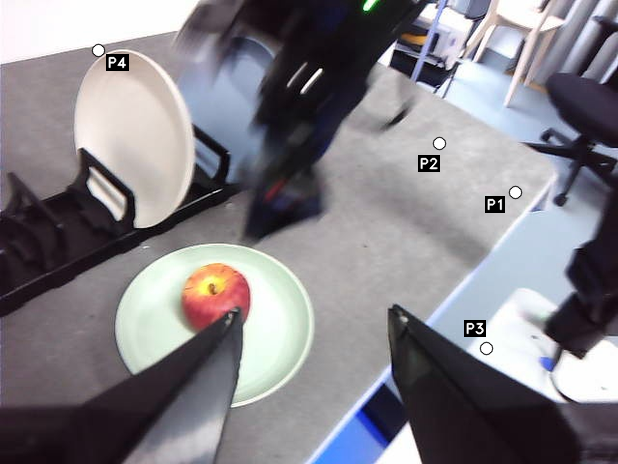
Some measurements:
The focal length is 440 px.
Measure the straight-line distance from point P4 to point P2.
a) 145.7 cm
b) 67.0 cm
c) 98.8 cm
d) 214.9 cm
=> b)
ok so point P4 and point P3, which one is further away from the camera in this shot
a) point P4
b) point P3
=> a)
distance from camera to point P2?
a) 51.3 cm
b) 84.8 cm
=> b)
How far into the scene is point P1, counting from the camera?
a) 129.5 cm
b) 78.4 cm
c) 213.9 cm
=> b)
